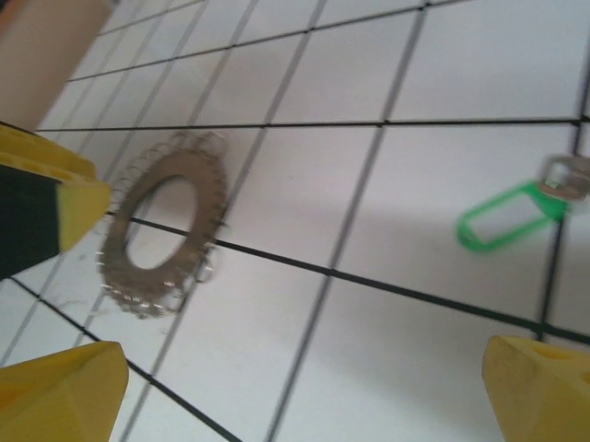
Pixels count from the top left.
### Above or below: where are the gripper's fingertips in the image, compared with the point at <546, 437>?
Above

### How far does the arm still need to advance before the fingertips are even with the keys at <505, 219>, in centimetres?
Roughly 8.4 cm

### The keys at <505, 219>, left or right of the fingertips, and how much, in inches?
3.8 in right

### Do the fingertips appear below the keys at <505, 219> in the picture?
Yes

